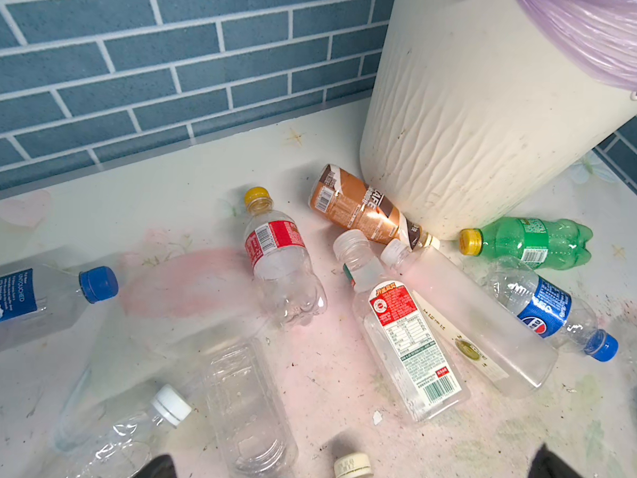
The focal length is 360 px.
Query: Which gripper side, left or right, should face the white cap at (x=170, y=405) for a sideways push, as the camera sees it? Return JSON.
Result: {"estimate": "left"}
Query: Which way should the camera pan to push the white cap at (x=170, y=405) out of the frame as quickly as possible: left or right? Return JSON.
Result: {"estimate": "right"}
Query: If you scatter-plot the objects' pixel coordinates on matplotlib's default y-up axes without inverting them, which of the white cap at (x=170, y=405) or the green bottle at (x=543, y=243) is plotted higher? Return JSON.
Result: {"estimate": "the white cap"}
